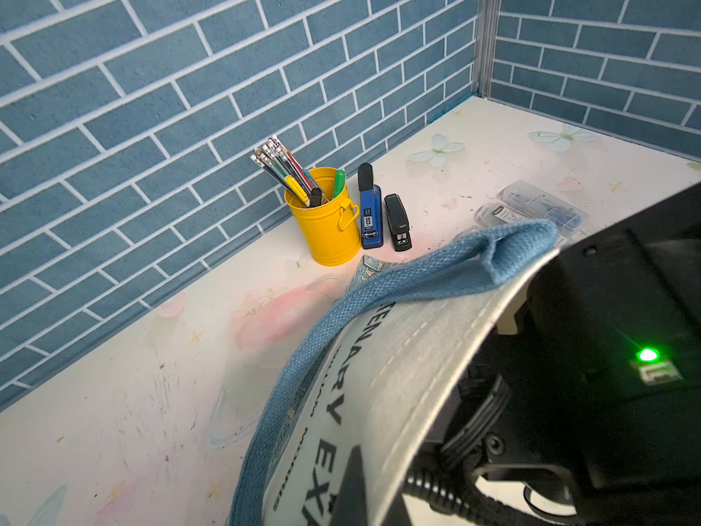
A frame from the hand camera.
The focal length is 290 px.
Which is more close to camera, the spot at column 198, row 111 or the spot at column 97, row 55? spot at column 97, row 55
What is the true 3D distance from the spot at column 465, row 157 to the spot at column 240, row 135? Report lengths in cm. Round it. 43
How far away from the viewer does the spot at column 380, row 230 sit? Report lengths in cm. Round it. 50
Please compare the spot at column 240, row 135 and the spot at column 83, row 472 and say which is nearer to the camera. spot at column 83, row 472
